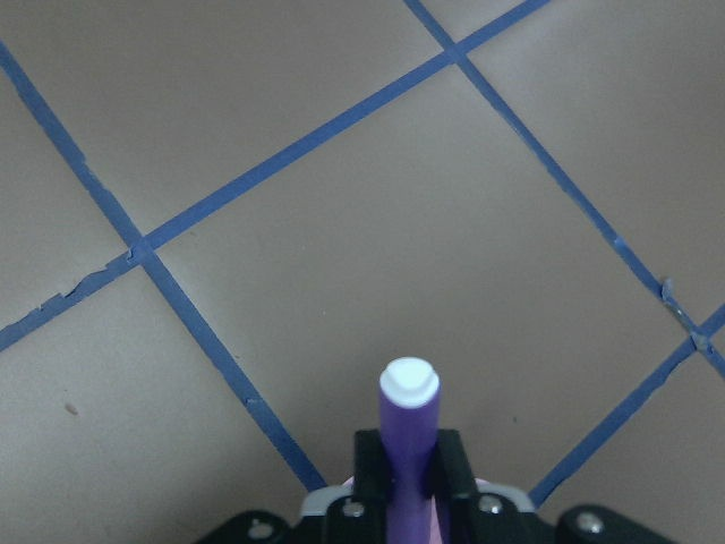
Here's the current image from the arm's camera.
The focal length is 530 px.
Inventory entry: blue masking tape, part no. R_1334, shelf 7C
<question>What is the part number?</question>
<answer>R_1334</answer>
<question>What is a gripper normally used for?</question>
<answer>It is used to grasp, hold and move objects.</answer>
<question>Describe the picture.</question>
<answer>A gripper with black fingers holds a purple, white-tipped cylindrical object above a grayish surface marked with a grid of blue tape.</answer>
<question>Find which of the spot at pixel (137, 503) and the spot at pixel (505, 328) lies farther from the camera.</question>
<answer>I'd go with the spot at pixel (505, 328).</answer>
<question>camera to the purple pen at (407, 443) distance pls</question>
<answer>Depth: 5.5 in.</answer>
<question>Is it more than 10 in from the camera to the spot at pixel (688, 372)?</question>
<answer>yep</answer>
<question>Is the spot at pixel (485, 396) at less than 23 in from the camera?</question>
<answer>yep</answer>
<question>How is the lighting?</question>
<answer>Dim and fairly even</answer>
